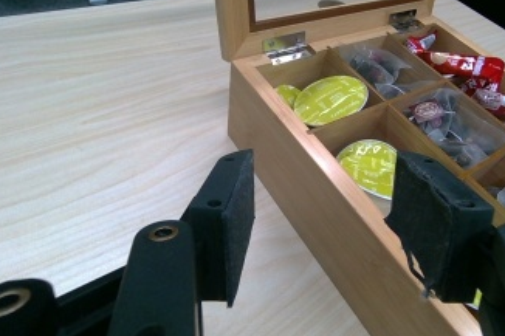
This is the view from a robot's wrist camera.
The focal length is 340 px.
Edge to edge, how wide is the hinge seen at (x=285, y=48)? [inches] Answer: Roughly 0.8 in.
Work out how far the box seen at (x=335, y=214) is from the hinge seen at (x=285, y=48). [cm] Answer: I get 13.5 cm.
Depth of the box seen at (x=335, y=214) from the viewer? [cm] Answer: About 19.0 cm.
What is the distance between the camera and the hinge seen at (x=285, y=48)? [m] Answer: Approximately 0.254 m.
